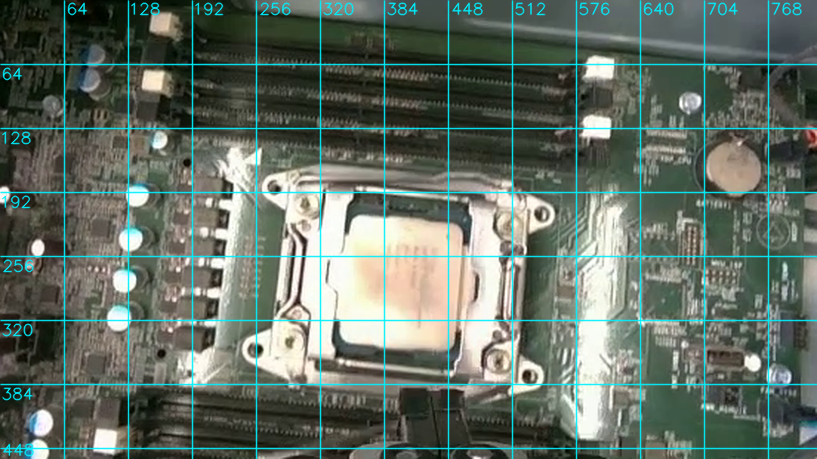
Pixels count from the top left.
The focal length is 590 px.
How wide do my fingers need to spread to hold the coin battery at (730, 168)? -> 0.9 inches.
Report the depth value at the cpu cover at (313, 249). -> 7.8 inches.
